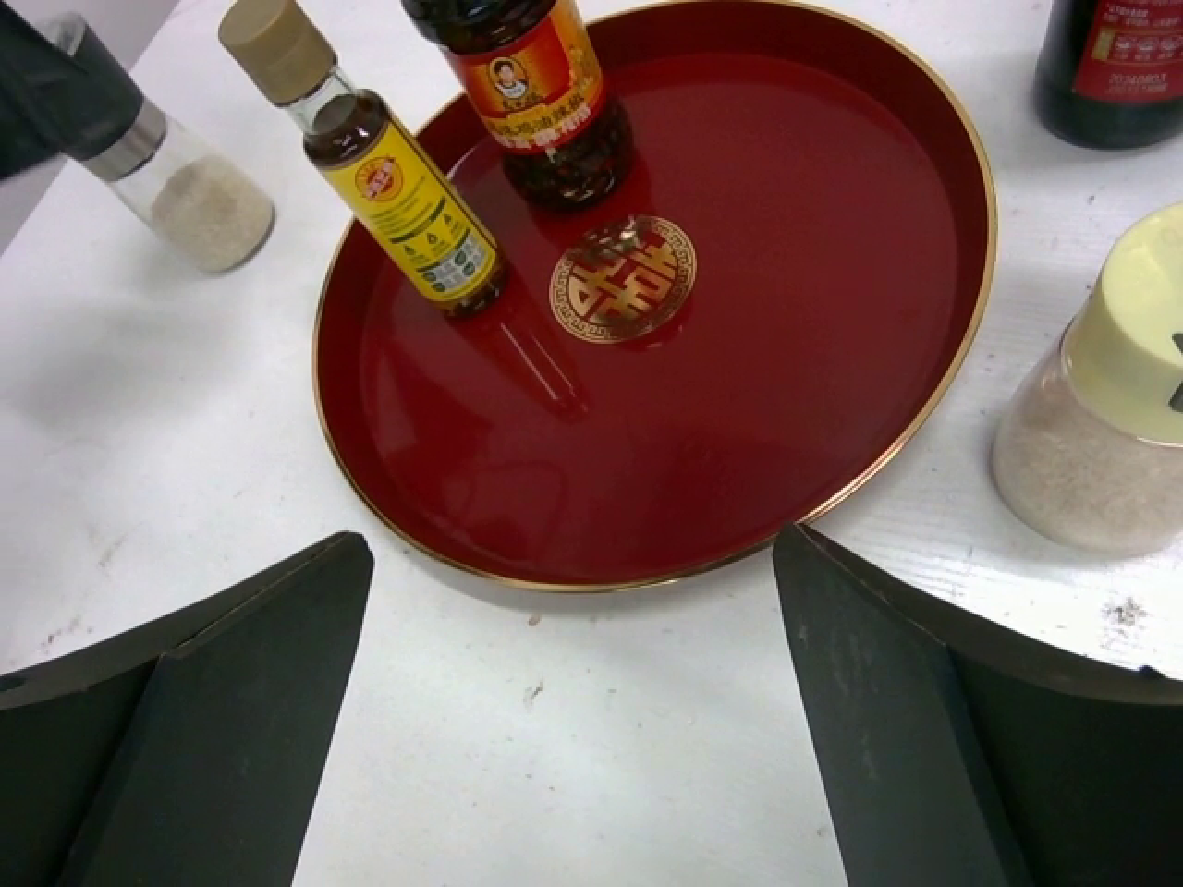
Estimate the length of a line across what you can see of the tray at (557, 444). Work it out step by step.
Physical size ≈ 29.2 cm
Edges: (344, 472), (970, 122)
Apparent size = √((970 − 344)² + (472 − 122)²) = 717 px
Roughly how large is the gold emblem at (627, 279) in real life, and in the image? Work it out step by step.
Physical size ≈ 6.9 cm
Edges: (551, 307), (694, 255)
Apparent size = √((694 − 551)² + (307 − 255)²) = 152 px
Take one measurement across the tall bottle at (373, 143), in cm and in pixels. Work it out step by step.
Physical size ≈ 3.5 cm
Edges: (329, 180), (400, 122)
Apparent size = √((400 − 329)² + (180 − 122)²) = 92 px
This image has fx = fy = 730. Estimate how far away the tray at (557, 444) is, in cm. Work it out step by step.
Distance from the camera = focal length × physical size / apparent size = 730 × 29.2 / 717 = 29.7 cm
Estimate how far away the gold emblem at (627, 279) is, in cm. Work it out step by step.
Distance from the camera = focal length × physical size / apparent size = 730 × 6.9 / 152 = 33.1 cm
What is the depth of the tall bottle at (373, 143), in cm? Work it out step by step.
Distance from the camera = focal length × physical size / apparent size = 730 × 3.5 / 92 = 27.8 cm
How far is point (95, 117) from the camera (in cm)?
34.8
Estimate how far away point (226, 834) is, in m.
0.091
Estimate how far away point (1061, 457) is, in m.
0.202
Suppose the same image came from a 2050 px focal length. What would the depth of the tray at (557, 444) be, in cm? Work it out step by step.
Distance from the camera = focal length × physical size / apparent size = 2050 × 29.2 / 717 = 83.5 cm
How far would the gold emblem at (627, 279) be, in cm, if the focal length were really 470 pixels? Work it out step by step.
Distance from the camera = focal length × physical size / apparent size = 470 × 6.9 / 152 = 21.3 cm
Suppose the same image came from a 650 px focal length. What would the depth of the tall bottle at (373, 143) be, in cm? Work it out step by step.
Distance from the camera = focal length × physical size / apparent size = 650 × 3.5 / 92 = 24.7 cm
